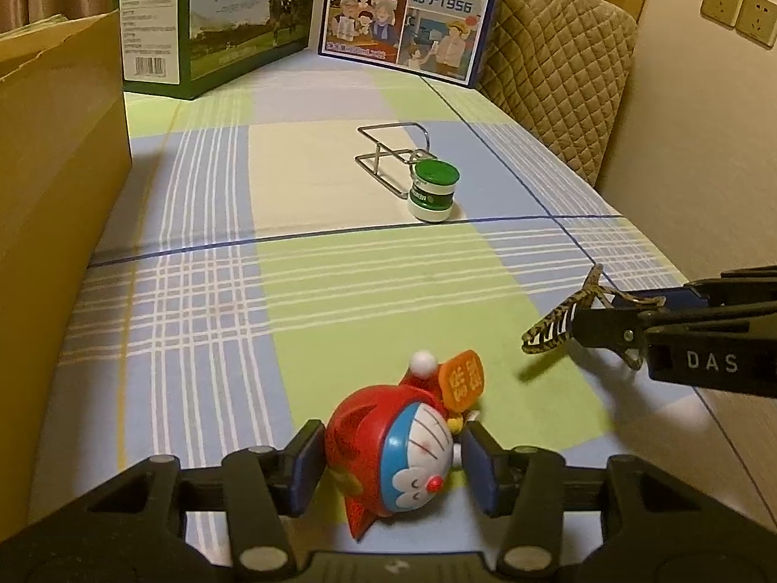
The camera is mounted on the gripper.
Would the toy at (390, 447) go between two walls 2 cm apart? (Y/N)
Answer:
N
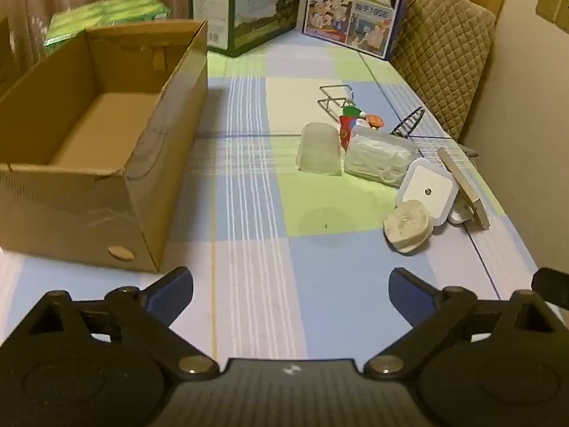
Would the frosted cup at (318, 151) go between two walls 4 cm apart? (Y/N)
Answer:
N
